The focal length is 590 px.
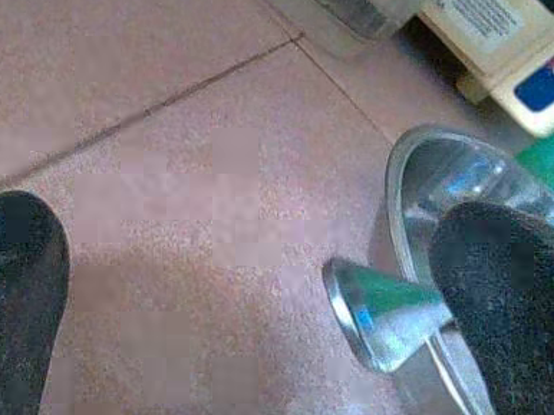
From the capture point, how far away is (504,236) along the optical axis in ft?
0.300

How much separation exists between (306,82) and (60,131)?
0.125 metres

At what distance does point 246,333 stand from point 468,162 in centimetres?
12.3

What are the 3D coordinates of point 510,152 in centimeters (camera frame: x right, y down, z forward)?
(13.0, -3.1, 33.9)

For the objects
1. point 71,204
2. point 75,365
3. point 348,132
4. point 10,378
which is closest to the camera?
point 10,378

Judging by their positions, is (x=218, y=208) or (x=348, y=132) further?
(x=348, y=132)

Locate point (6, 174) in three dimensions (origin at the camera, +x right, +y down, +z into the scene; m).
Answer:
(-0.063, -0.008, 0.129)

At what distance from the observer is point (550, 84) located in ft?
1.004

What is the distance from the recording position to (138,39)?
188 mm

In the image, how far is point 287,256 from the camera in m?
0.174

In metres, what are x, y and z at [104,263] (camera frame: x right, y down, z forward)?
(-0.040, 0.013, 0.133)

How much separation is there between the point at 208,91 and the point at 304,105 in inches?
1.97

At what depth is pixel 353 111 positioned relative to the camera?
257mm

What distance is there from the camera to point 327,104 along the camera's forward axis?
24.6cm

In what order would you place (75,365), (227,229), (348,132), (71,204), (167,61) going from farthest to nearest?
(348,132), (167,61), (227,229), (71,204), (75,365)

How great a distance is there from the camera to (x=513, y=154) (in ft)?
1.115

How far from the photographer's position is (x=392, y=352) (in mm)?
95

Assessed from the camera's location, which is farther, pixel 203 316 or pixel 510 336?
pixel 203 316

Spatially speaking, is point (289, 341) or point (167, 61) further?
point (167, 61)

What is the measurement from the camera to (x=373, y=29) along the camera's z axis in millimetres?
275

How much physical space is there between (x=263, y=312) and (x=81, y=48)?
9.4 cm

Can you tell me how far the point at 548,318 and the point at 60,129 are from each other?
0.118 metres

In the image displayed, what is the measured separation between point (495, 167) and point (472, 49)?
105 mm
